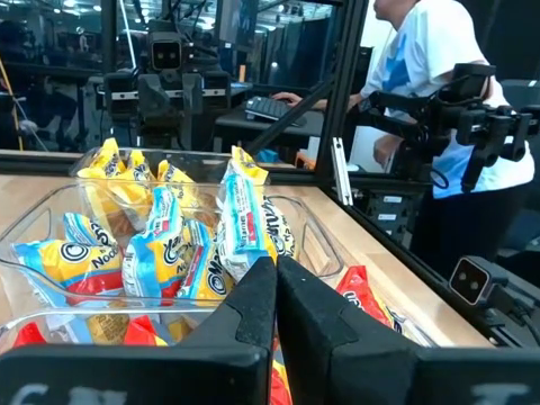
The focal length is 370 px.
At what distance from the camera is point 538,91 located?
1.679 meters

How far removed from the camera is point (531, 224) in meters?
1.879

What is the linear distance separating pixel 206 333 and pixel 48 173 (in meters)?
0.729

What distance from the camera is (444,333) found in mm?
394

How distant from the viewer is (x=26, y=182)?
0.586 m

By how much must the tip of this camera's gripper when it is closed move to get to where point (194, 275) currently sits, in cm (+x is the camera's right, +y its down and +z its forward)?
(-6.1, 3.7, 17.5)

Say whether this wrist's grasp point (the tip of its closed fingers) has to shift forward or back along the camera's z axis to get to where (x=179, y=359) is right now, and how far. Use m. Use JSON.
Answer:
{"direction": "back", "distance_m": 0.076}

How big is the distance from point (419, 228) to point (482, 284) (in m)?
0.606

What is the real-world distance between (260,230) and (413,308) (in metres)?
0.244

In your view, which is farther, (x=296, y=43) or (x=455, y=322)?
(x=296, y=43)

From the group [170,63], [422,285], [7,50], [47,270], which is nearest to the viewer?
[47,270]

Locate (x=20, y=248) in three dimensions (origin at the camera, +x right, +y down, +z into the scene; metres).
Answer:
(-0.188, 0.034, 0.257)

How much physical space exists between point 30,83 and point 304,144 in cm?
202.8

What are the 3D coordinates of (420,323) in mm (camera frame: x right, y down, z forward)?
(160, 130, 403)

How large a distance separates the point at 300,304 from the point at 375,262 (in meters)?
0.466

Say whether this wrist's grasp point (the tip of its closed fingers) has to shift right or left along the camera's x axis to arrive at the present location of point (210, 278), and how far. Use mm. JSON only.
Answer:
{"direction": "left", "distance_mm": 48}

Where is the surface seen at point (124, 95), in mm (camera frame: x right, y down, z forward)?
(-215, -158, 519)

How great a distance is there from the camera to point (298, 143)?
91.7 centimetres

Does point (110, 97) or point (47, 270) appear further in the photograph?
point (110, 97)

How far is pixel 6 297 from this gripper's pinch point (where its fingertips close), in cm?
34.0

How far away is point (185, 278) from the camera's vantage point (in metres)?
0.285

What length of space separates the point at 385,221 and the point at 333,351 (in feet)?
3.020

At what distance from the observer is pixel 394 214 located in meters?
0.937

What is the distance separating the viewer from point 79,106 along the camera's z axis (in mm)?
2213

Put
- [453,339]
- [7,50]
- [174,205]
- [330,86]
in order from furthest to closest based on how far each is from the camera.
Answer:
1. [7,50]
2. [330,86]
3. [453,339]
4. [174,205]

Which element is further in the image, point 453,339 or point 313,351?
point 453,339

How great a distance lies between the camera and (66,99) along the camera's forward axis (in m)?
2.182
